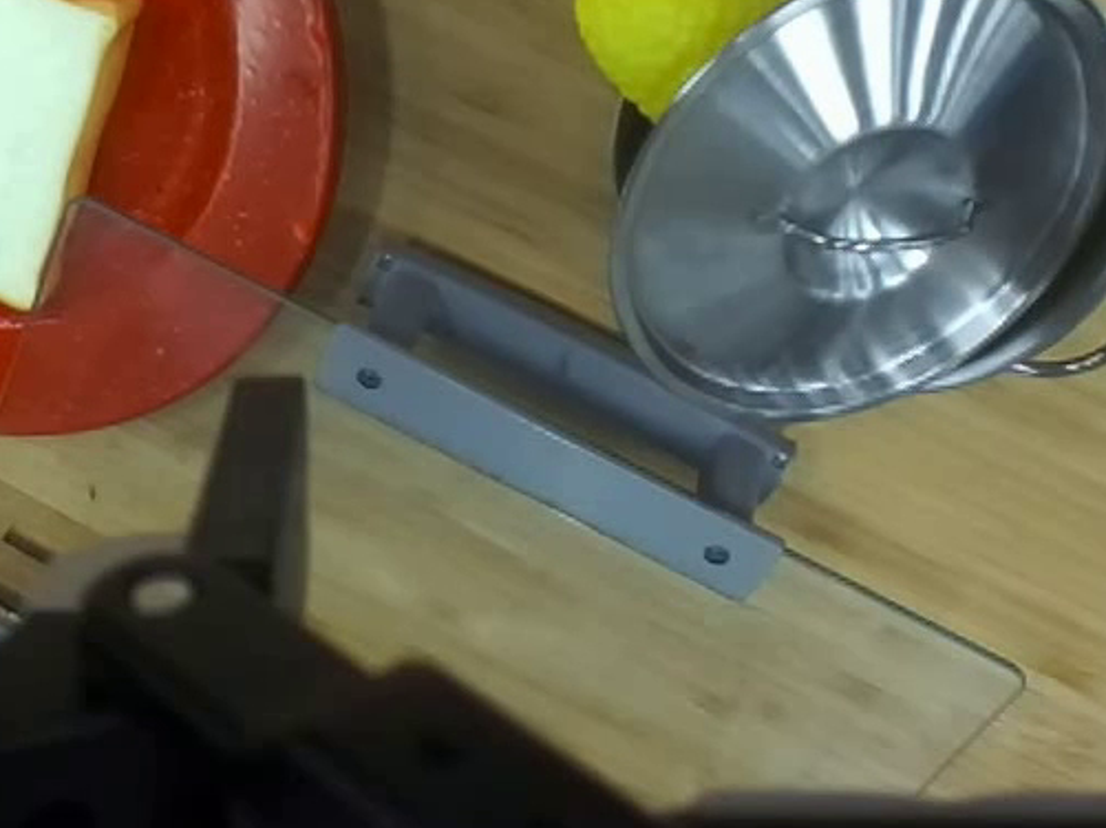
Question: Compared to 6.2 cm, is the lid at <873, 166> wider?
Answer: yes

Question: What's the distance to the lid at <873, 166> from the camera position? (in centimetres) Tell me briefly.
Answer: 35.0 cm or so.

